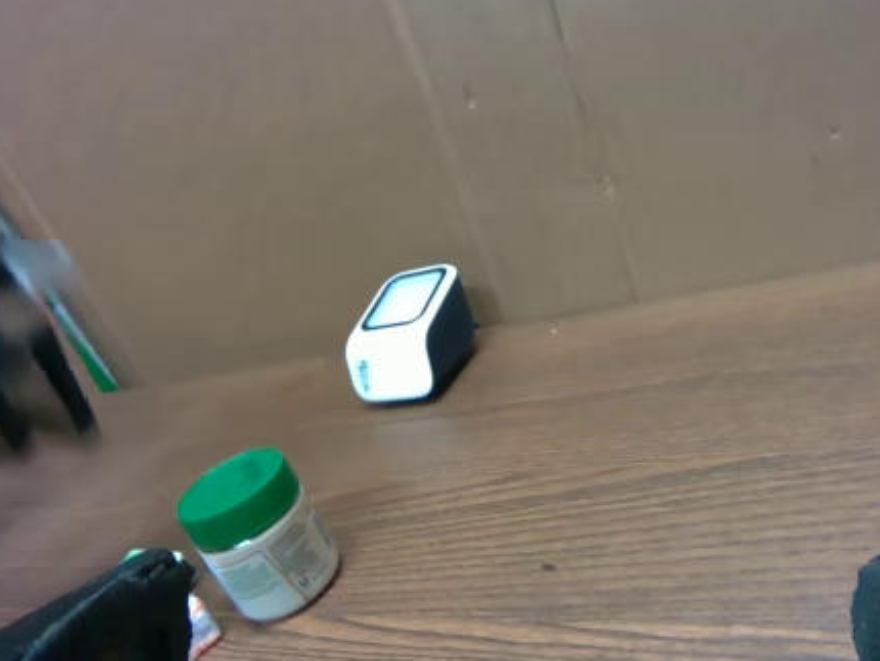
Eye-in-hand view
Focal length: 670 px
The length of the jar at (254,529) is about 10.0 centimeters.
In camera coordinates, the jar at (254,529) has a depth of 36.9 centimeters.
